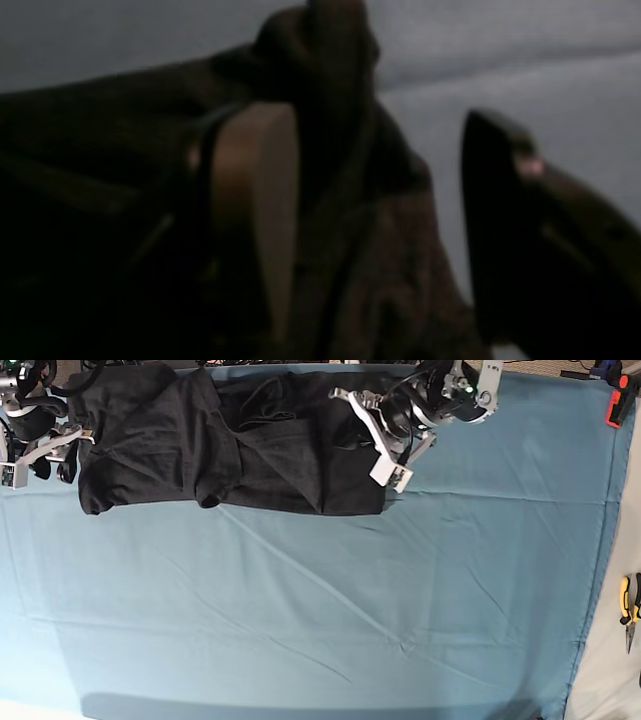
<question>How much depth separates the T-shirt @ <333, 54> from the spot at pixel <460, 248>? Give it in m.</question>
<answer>0.031 metres.</answer>
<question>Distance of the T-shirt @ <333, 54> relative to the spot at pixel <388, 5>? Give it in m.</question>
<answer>0.064 metres.</answer>
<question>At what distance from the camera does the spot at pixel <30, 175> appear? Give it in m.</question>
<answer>0.215 metres.</answer>
